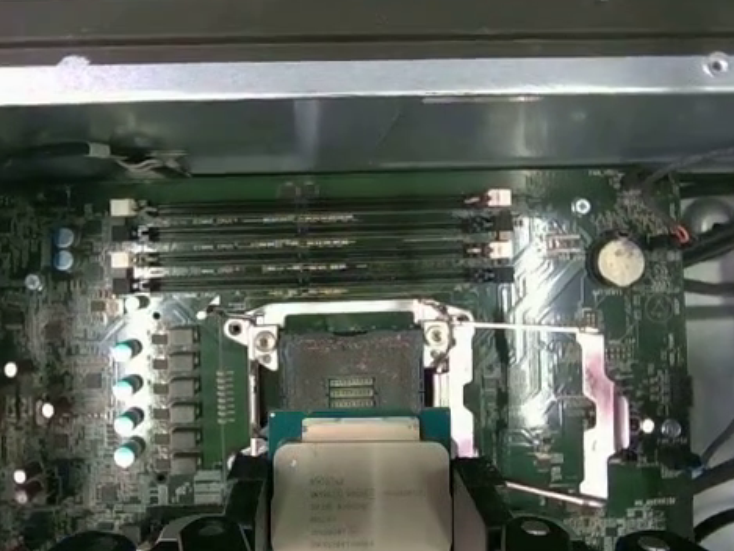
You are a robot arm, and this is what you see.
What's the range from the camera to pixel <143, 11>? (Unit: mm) 103mm
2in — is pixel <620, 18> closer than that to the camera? no
